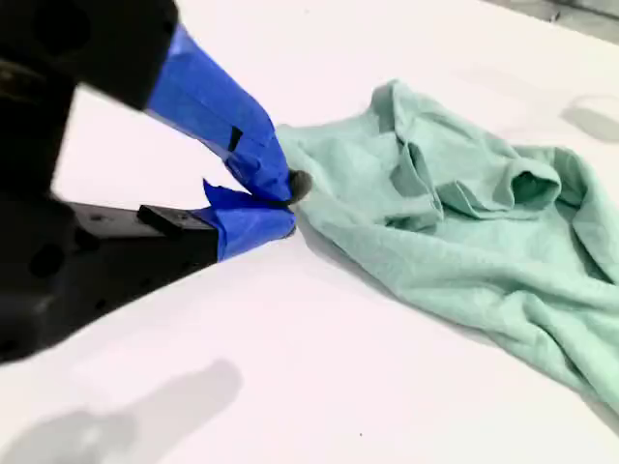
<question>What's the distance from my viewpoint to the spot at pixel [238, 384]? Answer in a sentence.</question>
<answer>The depth of the spot at pixel [238, 384] is 17.2 centimetres.</answer>
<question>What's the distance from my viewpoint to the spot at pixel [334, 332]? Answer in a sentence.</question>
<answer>The depth of the spot at pixel [334, 332] is 18.8 centimetres.</answer>
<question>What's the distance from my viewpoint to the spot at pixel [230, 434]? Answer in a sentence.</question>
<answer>The depth of the spot at pixel [230, 434] is 15.9 centimetres.</answer>
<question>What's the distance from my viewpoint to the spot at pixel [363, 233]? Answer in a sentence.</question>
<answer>The depth of the spot at pixel [363, 233] is 20.7 centimetres.</answer>
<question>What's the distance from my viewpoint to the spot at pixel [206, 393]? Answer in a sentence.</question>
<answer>The depth of the spot at pixel [206, 393] is 16.9 centimetres.</answer>
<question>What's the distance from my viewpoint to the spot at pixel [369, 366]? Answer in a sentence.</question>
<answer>The depth of the spot at pixel [369, 366] is 17.9 centimetres.</answer>
